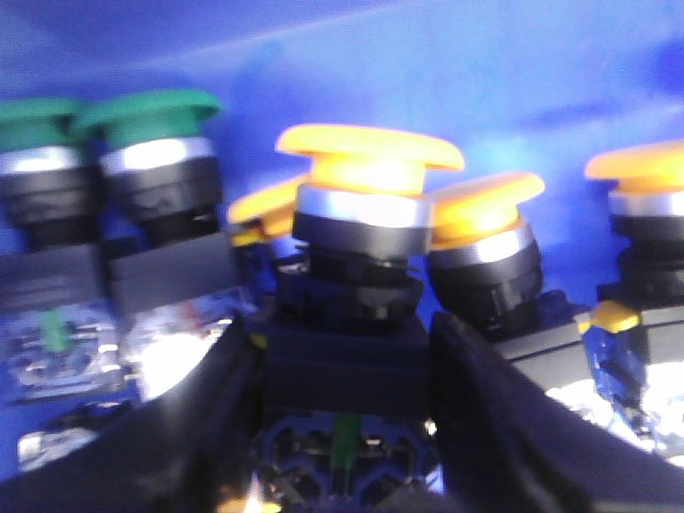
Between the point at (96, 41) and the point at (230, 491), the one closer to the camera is the point at (230, 491).
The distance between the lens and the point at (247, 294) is 5.4 inches.
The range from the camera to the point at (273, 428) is 4.1 inches.
